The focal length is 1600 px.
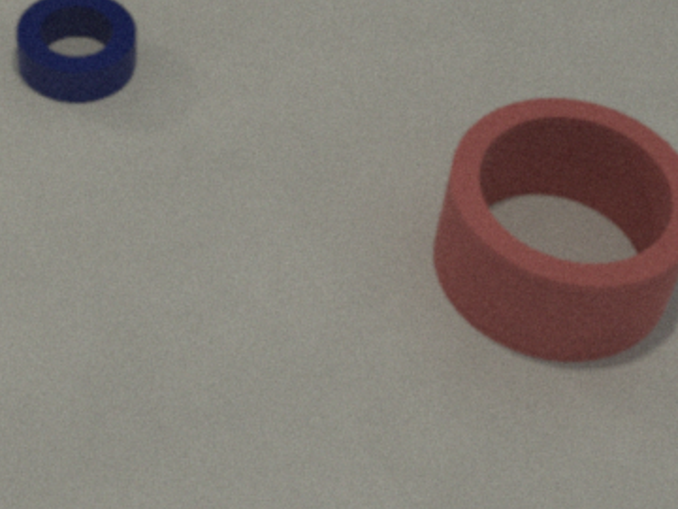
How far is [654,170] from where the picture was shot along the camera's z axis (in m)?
0.64

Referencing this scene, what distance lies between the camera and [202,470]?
583 millimetres

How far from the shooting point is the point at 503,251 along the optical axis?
600mm

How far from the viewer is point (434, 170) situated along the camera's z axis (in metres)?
0.69

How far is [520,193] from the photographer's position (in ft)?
2.24

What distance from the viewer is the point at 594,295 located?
0.60m
